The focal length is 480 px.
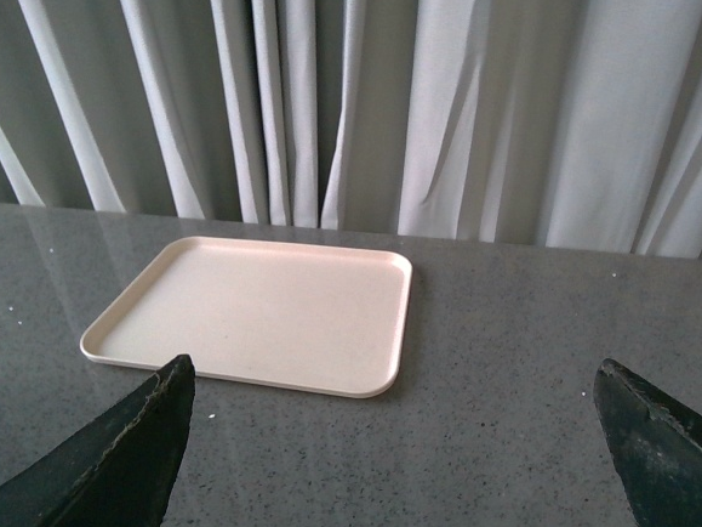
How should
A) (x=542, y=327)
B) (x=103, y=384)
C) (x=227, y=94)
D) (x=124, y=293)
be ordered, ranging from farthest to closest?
(x=227, y=94) → (x=124, y=293) → (x=542, y=327) → (x=103, y=384)

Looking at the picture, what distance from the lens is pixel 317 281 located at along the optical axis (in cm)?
55.8

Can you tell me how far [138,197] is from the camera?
28.33 inches

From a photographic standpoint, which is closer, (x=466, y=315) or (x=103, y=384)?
(x=103, y=384)

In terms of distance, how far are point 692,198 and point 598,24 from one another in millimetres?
221

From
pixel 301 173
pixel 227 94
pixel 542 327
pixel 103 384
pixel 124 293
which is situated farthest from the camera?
pixel 301 173

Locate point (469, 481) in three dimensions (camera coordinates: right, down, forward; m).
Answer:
(0.085, 0.156, 0.343)

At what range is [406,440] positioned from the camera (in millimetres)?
374

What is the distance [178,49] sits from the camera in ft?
1.895

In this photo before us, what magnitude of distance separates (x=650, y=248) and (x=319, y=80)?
0.443 meters

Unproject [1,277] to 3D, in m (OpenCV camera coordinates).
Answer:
(-0.420, 0.017, 0.580)

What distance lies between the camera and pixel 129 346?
0.471 m

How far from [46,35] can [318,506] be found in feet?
1.985

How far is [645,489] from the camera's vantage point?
0.274ft

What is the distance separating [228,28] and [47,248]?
37.3 centimetres

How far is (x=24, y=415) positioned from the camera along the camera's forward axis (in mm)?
402

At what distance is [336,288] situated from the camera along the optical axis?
54.6 centimetres

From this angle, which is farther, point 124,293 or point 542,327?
point 124,293

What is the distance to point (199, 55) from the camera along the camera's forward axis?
0.591 m

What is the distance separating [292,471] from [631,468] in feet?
1.000

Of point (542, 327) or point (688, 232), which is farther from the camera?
point (688, 232)

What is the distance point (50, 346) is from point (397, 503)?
367 millimetres

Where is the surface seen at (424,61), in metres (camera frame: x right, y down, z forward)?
(0.078, -0.212, 0.505)
